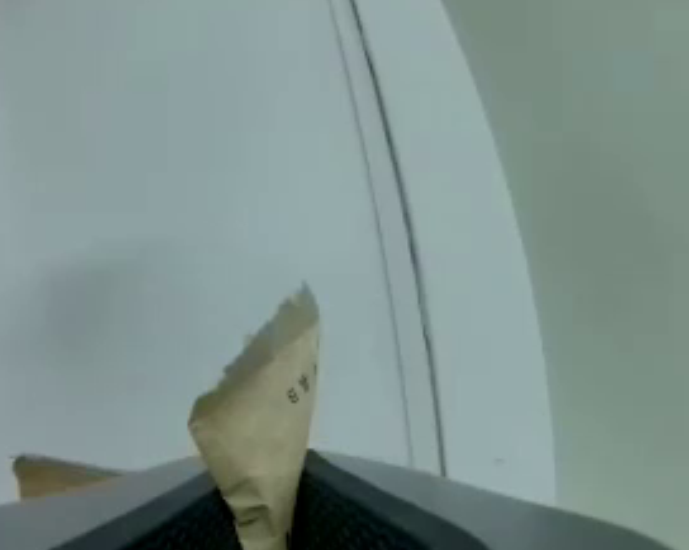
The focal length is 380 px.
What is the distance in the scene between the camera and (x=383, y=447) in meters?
0.347

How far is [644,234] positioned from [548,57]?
0.244 m

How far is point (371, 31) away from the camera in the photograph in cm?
38.9

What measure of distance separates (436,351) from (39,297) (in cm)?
55.8

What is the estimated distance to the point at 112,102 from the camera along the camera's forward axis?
49.2cm

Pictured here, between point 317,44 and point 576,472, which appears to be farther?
point 317,44

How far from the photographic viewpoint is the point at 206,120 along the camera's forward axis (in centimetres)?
44.9

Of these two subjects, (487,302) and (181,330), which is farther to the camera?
(181,330)

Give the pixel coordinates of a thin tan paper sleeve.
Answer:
(269, 467)

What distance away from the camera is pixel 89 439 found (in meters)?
0.417

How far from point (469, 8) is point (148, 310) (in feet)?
1.914

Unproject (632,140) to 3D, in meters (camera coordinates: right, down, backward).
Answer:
(0.337, -0.148, -0.384)

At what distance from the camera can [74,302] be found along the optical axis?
453 millimetres

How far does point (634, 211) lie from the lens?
37.0cm

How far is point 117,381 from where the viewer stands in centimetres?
42.0

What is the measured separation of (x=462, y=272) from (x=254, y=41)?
401 millimetres

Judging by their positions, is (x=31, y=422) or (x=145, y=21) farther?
(x=145, y=21)

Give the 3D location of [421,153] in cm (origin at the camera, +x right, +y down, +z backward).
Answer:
(7.6, -11.5, -35.7)
